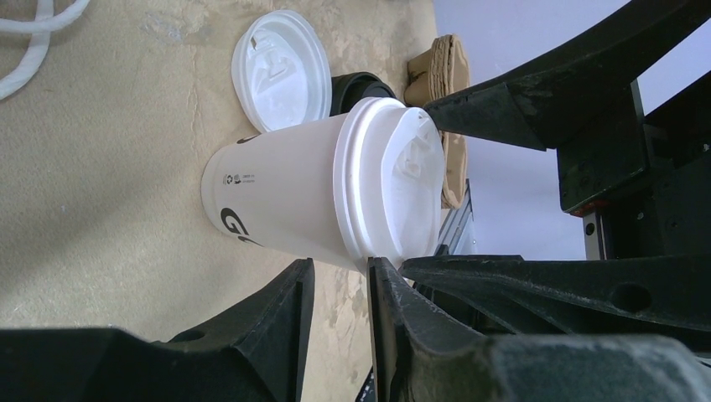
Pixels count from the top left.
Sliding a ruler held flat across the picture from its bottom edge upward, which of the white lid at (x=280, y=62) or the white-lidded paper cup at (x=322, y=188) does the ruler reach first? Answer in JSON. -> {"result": "the white-lidded paper cup"}
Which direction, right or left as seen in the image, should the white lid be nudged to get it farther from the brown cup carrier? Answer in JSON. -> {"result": "left"}
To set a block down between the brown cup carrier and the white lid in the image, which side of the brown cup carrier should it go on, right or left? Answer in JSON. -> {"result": "left"}
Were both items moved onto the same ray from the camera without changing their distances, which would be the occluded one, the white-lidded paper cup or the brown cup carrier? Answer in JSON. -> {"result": "the brown cup carrier"}
